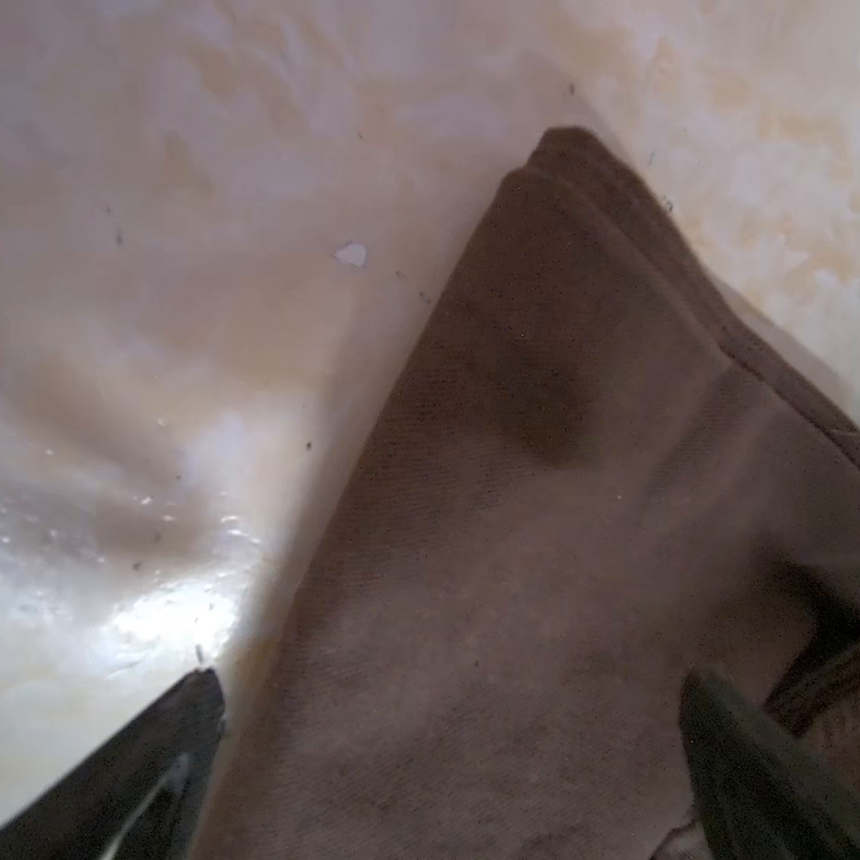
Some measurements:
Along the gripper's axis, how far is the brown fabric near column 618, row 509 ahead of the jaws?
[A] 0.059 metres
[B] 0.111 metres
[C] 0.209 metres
A
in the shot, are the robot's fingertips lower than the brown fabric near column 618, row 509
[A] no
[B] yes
B
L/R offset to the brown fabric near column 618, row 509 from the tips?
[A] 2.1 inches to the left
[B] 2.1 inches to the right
B
